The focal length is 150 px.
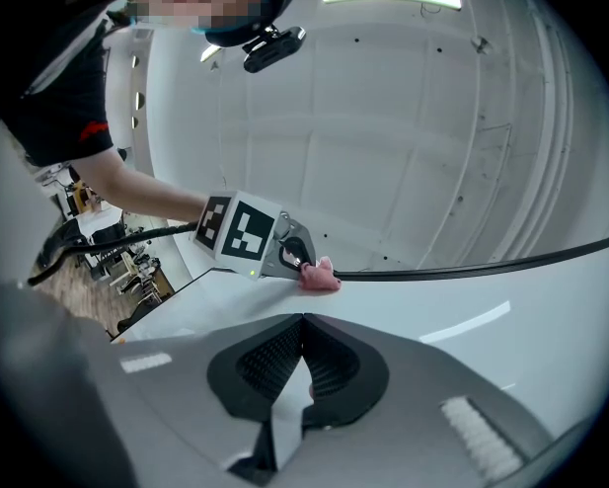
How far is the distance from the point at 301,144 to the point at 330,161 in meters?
0.55

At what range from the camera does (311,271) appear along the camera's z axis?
0.25 meters

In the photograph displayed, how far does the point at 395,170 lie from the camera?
1.64 metres

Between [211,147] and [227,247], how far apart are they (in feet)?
13.69

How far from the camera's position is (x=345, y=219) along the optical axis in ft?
7.57

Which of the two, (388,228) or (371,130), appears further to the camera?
(388,228)

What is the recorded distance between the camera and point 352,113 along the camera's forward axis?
1535 mm

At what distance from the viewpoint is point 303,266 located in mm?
247

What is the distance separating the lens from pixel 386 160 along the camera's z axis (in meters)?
1.65

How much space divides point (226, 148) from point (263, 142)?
1.17m

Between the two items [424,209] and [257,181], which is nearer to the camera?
[424,209]

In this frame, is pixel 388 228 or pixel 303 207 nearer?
pixel 388 228

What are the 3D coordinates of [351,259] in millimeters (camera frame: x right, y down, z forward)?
(823, 266, 2530)

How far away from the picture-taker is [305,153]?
2.14 meters

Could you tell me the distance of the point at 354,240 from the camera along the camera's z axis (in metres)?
2.35

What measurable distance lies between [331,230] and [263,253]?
2.41 meters

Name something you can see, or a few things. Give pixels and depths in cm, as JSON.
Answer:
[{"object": "cloth", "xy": [321, 278], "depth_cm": 24.7}]

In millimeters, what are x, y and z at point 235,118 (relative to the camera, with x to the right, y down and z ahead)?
(-1420, -2610, 2383)
